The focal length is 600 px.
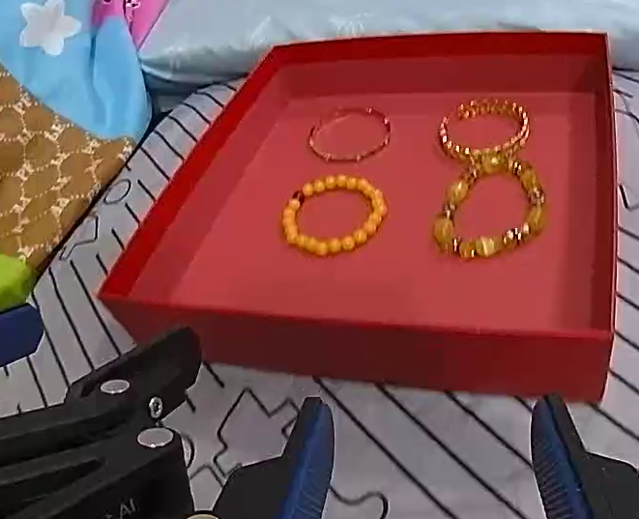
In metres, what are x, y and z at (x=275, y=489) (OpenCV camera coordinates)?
(-0.008, 0.036, 0.090)

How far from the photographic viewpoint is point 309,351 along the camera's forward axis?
26.1cm

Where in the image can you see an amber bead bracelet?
(488, 210)

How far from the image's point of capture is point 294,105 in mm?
452

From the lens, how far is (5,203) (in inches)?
16.95

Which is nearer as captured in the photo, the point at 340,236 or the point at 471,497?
the point at 471,497

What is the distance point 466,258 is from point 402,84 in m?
0.17

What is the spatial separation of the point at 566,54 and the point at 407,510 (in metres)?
0.30

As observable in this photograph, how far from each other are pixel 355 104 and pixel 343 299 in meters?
0.18

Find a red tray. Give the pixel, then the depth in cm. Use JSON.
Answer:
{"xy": [389, 351], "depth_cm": 23.9}

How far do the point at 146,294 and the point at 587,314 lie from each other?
0.23 meters

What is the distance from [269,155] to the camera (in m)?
0.41

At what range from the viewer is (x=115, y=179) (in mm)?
468

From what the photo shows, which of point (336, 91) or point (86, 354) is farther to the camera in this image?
point (336, 91)

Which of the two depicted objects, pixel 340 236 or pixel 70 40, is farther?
pixel 70 40

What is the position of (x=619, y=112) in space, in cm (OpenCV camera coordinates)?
(19.2, -9.8, 34.8)

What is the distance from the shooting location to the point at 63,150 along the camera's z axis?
47.3 centimetres

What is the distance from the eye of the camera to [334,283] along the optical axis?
31.6 centimetres

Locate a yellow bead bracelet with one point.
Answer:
(331, 215)

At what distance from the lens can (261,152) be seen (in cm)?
42.2
